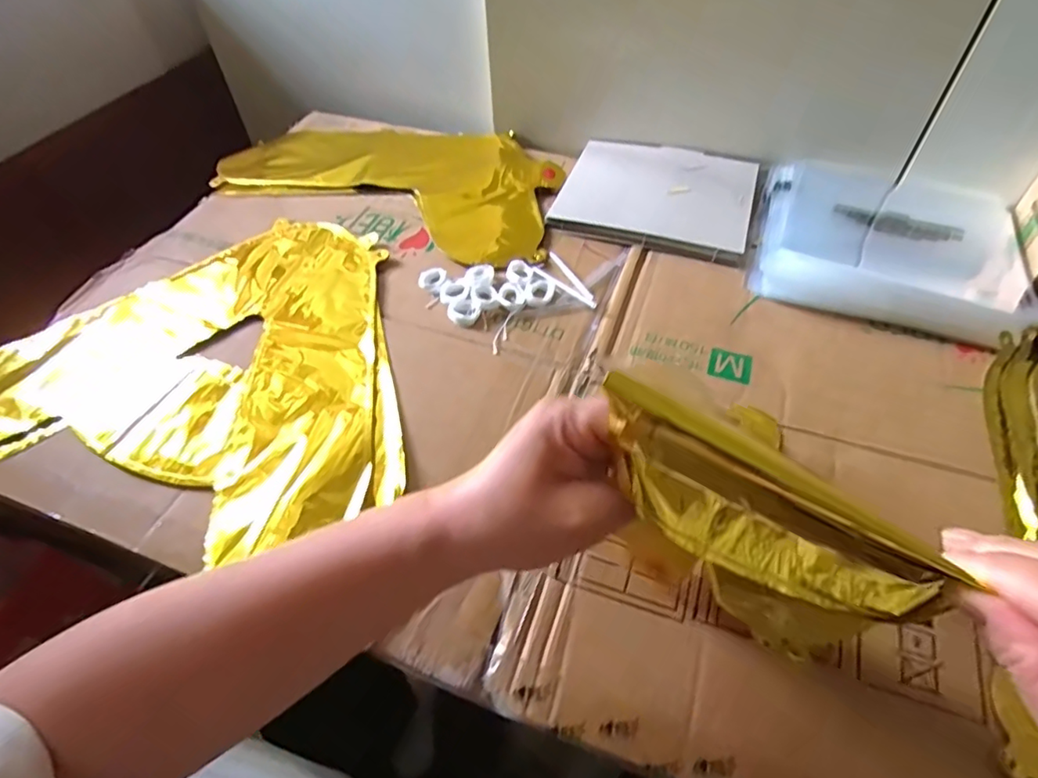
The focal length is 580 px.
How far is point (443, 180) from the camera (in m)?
0.650
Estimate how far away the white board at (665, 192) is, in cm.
59.5
